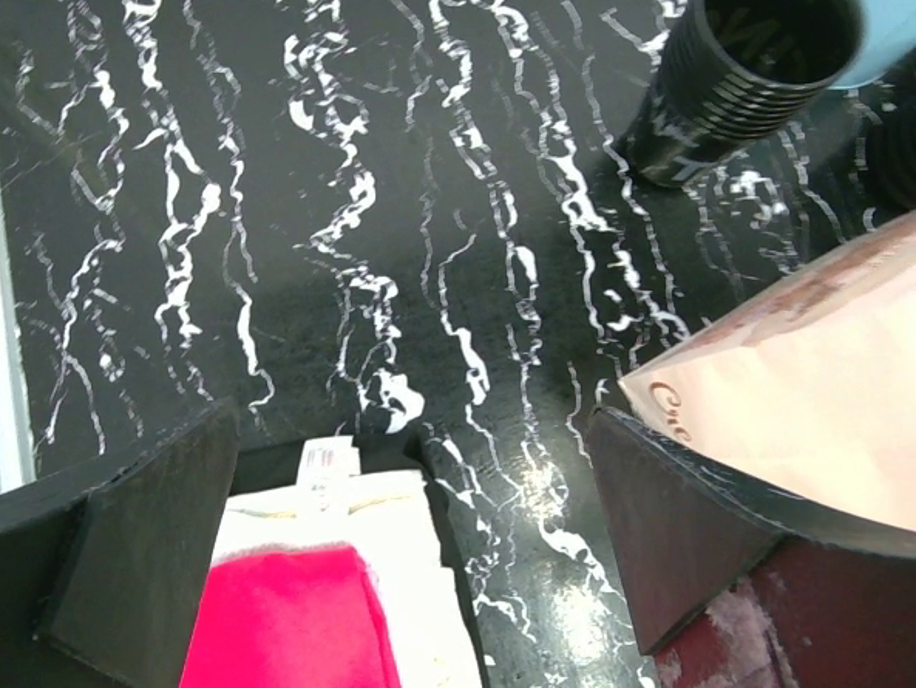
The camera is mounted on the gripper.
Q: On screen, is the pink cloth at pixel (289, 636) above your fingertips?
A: no
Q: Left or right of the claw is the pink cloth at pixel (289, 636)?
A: left
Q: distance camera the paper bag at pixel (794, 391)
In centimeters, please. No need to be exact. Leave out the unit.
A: 25
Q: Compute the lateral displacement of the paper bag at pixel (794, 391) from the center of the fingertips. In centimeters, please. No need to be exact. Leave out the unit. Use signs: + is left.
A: -16
